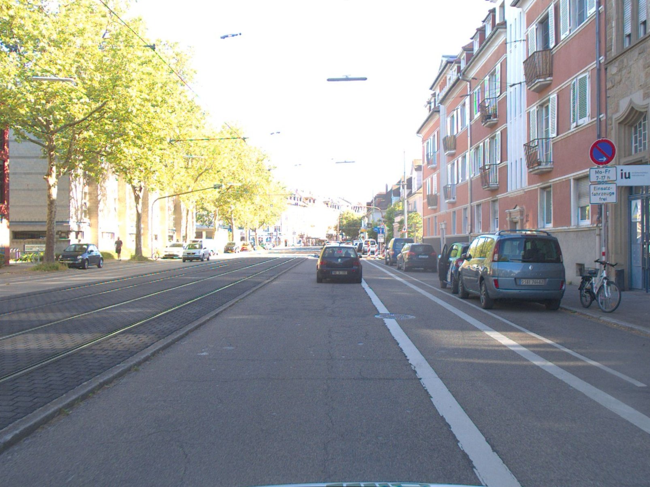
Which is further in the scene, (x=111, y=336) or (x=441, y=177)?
(x=441, y=177)

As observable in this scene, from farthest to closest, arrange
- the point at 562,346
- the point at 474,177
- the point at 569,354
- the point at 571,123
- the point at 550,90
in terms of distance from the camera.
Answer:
the point at 474,177 > the point at 550,90 > the point at 571,123 > the point at 562,346 > the point at 569,354

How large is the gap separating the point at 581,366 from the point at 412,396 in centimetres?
297

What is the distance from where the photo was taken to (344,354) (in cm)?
890

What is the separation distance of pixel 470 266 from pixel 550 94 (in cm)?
1030

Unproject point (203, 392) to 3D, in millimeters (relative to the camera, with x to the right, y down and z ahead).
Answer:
(-1226, 1440, 6692)

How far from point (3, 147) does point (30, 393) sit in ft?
132

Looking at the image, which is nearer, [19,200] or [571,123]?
[571,123]

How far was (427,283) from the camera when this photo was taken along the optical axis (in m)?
24.6

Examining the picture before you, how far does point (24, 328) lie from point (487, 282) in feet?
32.4

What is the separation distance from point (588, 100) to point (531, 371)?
15136mm

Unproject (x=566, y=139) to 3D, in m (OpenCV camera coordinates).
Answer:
(8.41, -3.45, 22.57)

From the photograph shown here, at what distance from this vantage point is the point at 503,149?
3116cm

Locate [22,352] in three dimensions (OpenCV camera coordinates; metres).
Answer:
(-3.79, 1.30, 8.34)

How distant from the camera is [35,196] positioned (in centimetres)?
5171

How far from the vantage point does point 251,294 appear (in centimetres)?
1865

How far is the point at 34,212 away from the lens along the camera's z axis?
170 feet

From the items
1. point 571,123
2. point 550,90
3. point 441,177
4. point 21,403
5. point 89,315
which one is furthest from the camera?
point 441,177

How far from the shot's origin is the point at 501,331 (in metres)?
11.4

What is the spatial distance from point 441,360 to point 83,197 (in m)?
50.5

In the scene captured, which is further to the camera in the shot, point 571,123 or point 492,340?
point 571,123

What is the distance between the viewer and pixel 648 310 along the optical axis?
46.1 ft

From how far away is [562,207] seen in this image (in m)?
23.2
